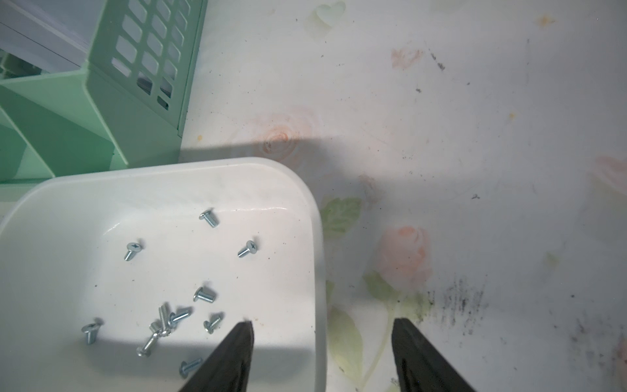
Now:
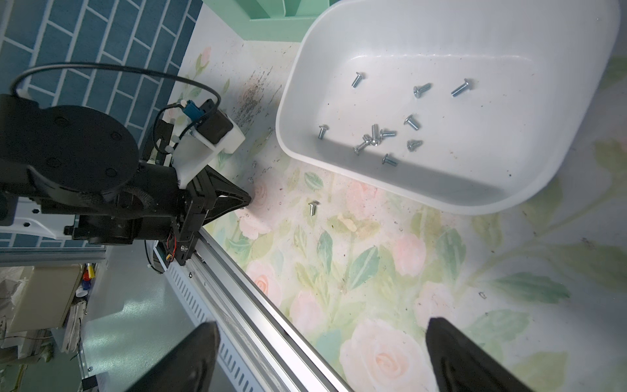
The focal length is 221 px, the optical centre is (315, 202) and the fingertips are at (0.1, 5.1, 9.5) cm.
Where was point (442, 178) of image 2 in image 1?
[256, 357]
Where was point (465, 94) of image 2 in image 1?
[251, 255]
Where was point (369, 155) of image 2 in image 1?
[164, 350]
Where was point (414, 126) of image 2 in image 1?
[208, 299]
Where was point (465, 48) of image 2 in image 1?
[234, 202]
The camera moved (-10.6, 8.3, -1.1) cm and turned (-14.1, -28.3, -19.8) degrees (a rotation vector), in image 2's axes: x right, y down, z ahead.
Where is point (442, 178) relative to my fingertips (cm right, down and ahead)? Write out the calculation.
In image 1: (256, 357)
Lens distortion: small
With the camera's turn undone = (256, 357) rotated by (14.1, 28.3, 19.8) degrees = (333, 275)
Shift in x = 333 - 442 = -109 px
Pixels from centre = 333 - 315 = 18 px
Depth = (focal length · move right - pixels from centre · move ahead) / shift = (221 · (-10.6) - 18 · (-1.1)) / (-109) = (-2342.6 - (-19.8)) / (-109) = -2322.8 / (-109) = 21.3 cm
Right of the camera ≈ 12.2 cm
Down from the camera ≈ -2.1 cm
Offset = (right, down, depth) - fingertips = (12.2, -2.1, 21.3) - (0.1, 5.1, 9.5) = (12.1, -7.2, 11.8) cm
Is that point where the fingertips would close? no
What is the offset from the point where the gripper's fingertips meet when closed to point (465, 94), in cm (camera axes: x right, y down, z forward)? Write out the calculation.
In image 1: (251, 255)
Lens distortion: small
With the camera's turn undone = (251, 255) rotated by (14.1, 28.3, 19.8) degrees = (357, 194)
Shift in x = 357 - 465 = -108 px
Pixels from centre = 357 - 315 = 42 px
Depth = (focal length · move right - pixels from centre · move ahead) / shift = (221 · (-10.6) - 42 · (-1.1)) / (-108) = (-2342.6 - (-46.2)) / (-108) = -2296.4 / (-108) = 21.3 cm
Right of the camera ≈ 14.6 cm
Down from the camera ≈ -9.7 cm
Offset = (right, down, depth) - fingertips = (14.6, -9.7, 21.3) - (0.1, 5.1, 9.5) = (14.5, -14.8, 11.8) cm
Is that point where the fingertips would close? no
